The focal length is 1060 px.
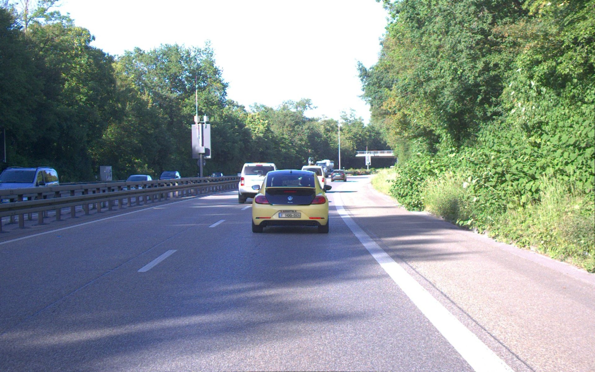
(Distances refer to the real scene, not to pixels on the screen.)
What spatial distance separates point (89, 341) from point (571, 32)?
21.3 metres

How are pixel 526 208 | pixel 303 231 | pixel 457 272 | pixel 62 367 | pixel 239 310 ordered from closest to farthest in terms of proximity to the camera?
pixel 62 367 → pixel 239 310 → pixel 457 272 → pixel 526 208 → pixel 303 231

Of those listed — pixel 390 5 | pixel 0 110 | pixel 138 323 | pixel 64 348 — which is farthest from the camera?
pixel 0 110

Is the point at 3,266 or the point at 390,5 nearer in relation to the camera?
the point at 3,266

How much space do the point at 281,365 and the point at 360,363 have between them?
2.00ft

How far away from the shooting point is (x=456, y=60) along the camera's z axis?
44.3m

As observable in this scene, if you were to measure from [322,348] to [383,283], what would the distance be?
486cm

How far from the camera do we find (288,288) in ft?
43.3

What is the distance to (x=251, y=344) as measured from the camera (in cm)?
913

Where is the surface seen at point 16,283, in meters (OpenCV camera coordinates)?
(-3.56, 1.28, 13.53)

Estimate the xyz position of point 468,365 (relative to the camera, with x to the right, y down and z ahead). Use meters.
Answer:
(1.37, 1.44, 8.39)

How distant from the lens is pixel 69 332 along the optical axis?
9.78 meters

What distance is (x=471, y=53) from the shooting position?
4217 cm

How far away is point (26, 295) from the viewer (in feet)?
40.6

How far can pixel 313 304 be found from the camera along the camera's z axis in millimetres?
11756

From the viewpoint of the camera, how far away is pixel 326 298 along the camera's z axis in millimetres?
12281

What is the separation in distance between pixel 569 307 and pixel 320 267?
5072 mm

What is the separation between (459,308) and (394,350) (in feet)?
9.51

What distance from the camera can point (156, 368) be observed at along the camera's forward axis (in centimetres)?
805

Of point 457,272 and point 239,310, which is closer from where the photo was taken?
point 239,310

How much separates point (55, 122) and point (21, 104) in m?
12.2

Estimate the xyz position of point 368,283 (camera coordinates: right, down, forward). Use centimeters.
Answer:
(94, 130, 1379)

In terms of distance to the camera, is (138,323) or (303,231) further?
(303,231)
